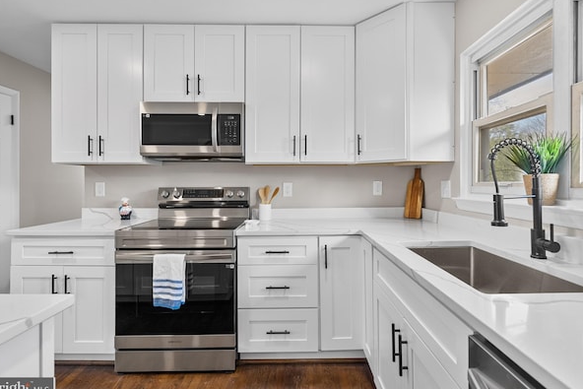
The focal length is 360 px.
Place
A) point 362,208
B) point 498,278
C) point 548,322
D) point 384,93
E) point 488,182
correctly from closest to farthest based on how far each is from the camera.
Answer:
point 548,322 < point 498,278 < point 488,182 < point 384,93 < point 362,208

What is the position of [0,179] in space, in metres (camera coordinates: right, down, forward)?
(-2.67, -0.14, 3.40)

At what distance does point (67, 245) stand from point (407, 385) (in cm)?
212

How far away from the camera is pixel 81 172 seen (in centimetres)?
460

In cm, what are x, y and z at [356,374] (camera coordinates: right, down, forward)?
(40, 110, 222)

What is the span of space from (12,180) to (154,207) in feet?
5.47

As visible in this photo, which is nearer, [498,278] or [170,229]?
[498,278]

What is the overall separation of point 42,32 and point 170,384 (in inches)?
108

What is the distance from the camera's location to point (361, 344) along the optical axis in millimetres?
2304

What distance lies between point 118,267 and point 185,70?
1422mm

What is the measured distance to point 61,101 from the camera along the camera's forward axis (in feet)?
8.68

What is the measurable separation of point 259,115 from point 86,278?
1.56 metres

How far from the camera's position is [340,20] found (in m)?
2.56

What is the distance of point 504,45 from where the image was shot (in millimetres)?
1926

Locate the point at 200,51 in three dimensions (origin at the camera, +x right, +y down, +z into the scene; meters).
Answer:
(-0.65, -1.03, 2.62)

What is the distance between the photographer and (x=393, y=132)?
2417mm

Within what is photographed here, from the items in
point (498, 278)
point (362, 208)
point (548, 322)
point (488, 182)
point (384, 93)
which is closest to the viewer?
point (548, 322)

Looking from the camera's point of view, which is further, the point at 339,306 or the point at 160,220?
the point at 160,220

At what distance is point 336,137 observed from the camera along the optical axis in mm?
2635

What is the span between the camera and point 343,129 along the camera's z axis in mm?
2633

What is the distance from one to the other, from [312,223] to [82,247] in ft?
4.96

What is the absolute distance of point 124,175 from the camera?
9.75 ft

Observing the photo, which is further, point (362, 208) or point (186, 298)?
point (362, 208)
